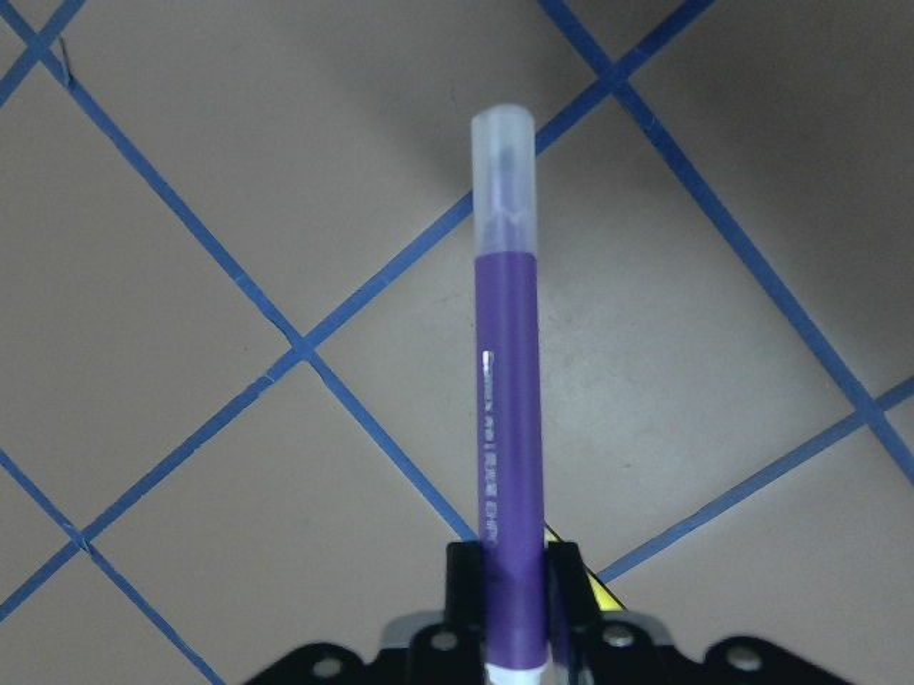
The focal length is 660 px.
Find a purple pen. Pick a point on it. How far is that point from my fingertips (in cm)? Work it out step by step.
Where the fingertips would meet: pixel (512, 582), depth ≈ 16.0 cm
Purple pen: pixel (509, 438), depth ≈ 14.9 cm
Forward = object depth - fingertip depth = 14.9 - 16.0 = -1.1 cm
Right of the fingertips ≈ -0.2 cm
Down from the fingertips ≈ -3.6 cm
Distance = sqrt(forward^2 + right^2 + down^2) = sqrt((-1.1)^2 + (-0.2)^2 + (-3.6)^2) = 3.8 cm
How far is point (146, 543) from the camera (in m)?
0.477
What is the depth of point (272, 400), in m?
0.432
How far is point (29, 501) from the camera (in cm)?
48.3
